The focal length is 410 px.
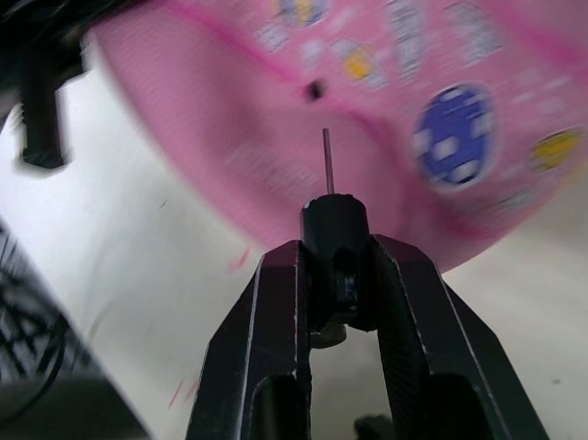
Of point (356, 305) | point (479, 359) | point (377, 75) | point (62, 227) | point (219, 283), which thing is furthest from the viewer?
point (62, 227)

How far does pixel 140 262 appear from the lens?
11.44 inches

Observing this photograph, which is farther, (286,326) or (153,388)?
(153,388)

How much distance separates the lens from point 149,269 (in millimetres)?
284

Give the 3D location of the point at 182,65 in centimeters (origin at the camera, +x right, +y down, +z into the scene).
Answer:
(-3.5, -4.8, 12.9)

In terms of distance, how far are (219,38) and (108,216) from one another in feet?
0.799

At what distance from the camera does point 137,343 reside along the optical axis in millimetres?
270

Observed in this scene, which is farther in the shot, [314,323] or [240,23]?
[240,23]

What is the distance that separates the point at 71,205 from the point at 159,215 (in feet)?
0.425

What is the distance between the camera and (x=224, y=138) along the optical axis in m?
0.129

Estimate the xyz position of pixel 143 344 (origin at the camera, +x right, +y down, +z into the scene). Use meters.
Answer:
(-0.098, 0.081, 0.266)

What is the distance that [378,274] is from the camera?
8.8cm

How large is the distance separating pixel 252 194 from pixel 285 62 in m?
0.043

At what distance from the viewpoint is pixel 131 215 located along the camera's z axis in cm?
31.1

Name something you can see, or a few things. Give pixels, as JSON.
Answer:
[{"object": "thin silver needle", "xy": [328, 163]}]

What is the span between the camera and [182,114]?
13.0cm

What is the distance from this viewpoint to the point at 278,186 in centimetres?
12.8
